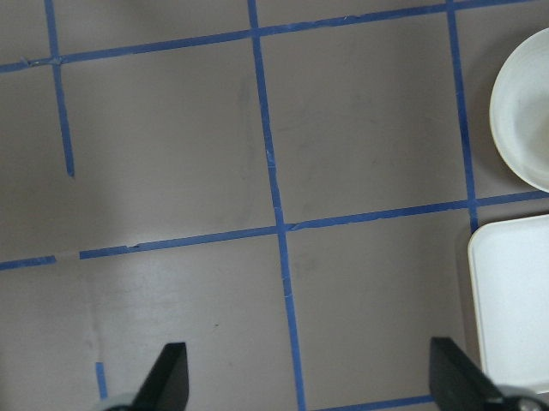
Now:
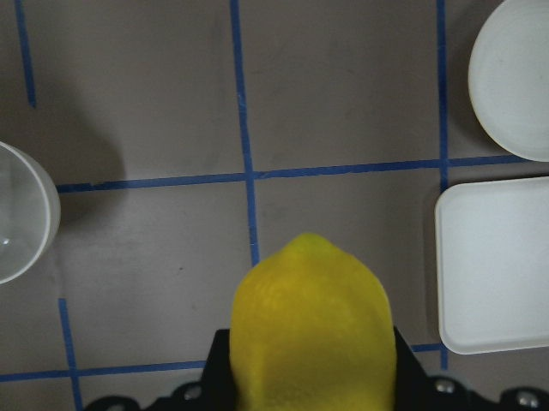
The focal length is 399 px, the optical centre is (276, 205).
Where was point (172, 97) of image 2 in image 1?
[203, 158]
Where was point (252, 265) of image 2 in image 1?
[287, 317]
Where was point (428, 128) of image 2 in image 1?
[453, 170]
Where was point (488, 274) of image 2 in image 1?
[530, 313]
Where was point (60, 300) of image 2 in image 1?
[97, 364]
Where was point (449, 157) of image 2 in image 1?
[476, 197]
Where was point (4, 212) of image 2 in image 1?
[43, 279]
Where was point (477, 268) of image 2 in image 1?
[518, 307]
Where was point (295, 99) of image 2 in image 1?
[321, 152]
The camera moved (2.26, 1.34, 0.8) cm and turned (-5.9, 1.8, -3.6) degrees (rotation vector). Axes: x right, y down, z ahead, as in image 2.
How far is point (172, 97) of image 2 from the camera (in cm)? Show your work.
In image 1: (203, 158)
Lens distortion: small
Without the rotation = (203, 158) rotated by (5.9, -1.8, 3.6) degrees = (193, 110)
Parallax in x = 193 - 172 = 21 px
Pixels from centre = 193 - 276 = -83 px
Depth = (focal length × move right - pixels from centre × move ahead) / parallax = (399 × 2.26 - (-83) × 0.8) / 21 = (901.74 - (-66.4)) / 21 = 968.14 / 21 = 46.1 cm
